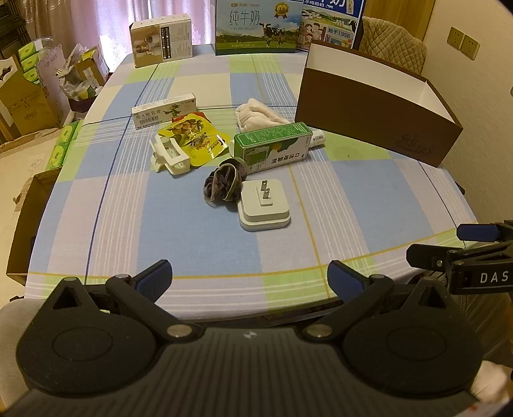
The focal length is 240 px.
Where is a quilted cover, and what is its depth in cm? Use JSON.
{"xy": [387, 41], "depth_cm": 69.4}
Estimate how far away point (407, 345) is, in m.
0.046
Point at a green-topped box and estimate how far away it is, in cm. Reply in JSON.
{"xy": [271, 147], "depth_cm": 33.0}
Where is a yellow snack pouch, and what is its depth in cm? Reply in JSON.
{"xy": [195, 133], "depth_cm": 36.4}
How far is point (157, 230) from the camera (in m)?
0.290
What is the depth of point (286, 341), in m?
0.056
